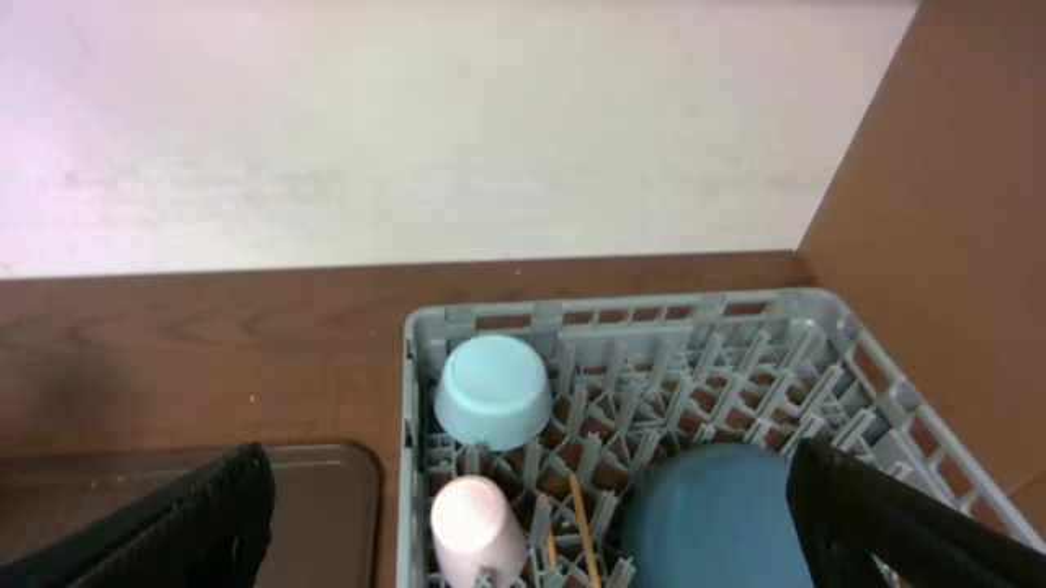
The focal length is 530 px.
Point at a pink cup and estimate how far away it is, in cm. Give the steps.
Location: (478, 533)
Endpoints: (435, 541), (518, 525)
Size in the image = √((518 − 435)² + (541 − 525)²) = 85 px
Real size ≈ 6.6 cm
Distance = focal length × real size / size in the image = 530 × 6.6 / 85 = 41.2 cm
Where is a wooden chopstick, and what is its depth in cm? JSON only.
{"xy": [576, 487], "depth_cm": 50.2}
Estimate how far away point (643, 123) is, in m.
0.66
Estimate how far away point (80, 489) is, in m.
0.49
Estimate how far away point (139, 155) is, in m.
0.61
